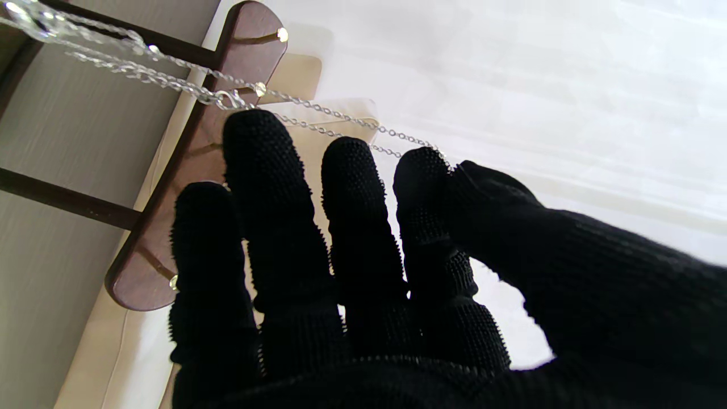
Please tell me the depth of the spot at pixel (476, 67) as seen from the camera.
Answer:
Maybe 423 mm.
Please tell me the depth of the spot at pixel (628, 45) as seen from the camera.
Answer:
Maybe 424 mm.
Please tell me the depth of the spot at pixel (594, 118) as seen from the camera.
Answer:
Maybe 412 mm.
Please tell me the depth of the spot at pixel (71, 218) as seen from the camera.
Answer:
Maybe 345 mm.
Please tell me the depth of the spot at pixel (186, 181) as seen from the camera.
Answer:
Maybe 216 mm.
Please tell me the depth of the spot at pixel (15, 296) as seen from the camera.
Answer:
Maybe 306 mm.
